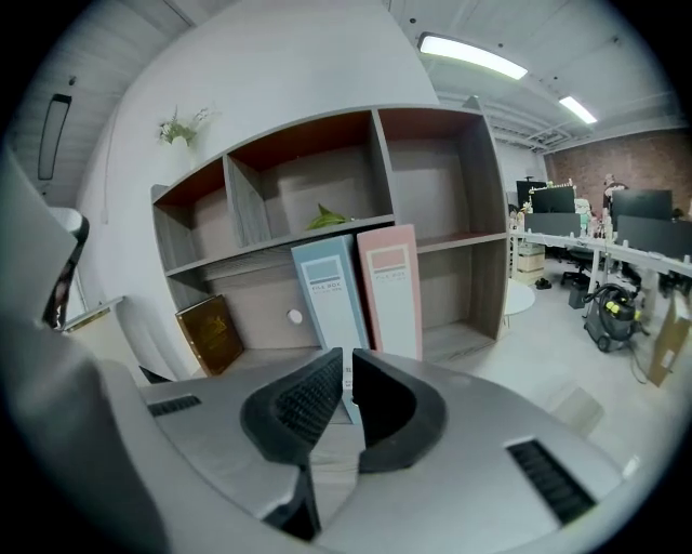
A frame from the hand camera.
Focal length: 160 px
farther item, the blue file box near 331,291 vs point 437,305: point 437,305
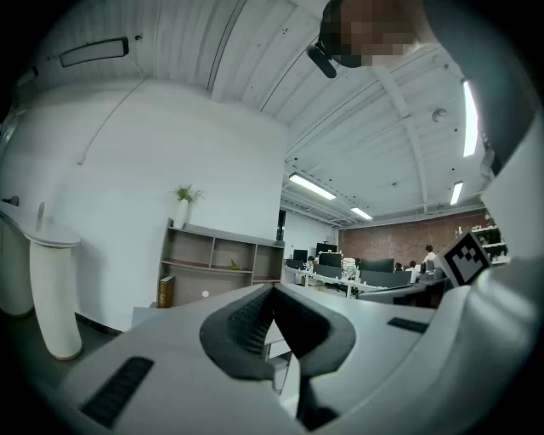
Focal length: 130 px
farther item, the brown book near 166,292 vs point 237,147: point 237,147
